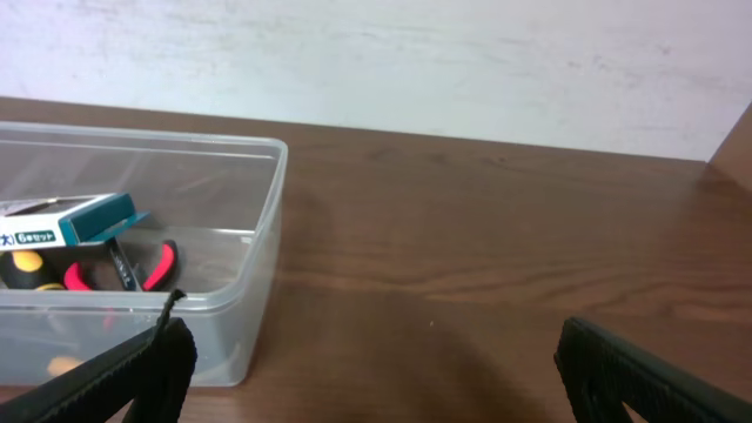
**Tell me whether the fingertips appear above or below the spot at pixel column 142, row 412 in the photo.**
Above.

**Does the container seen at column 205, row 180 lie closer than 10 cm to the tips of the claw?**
No.

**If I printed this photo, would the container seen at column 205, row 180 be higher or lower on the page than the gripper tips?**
Higher.

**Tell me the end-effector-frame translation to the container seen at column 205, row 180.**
Left: 15.4 cm, down: 4.8 cm, forward: 25.3 cm.

